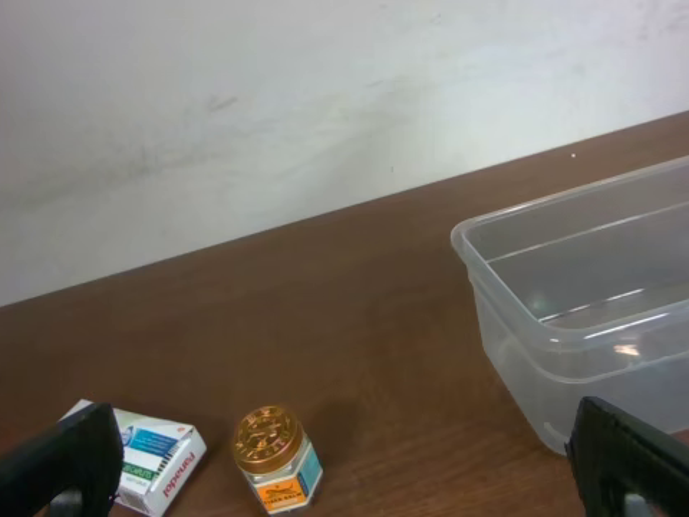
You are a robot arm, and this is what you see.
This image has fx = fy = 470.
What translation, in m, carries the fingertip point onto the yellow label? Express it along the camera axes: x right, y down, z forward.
(-0.039, 0.099, 0.167)
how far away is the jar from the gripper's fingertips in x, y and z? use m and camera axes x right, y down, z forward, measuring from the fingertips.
(-0.039, 0.074, 0.156)
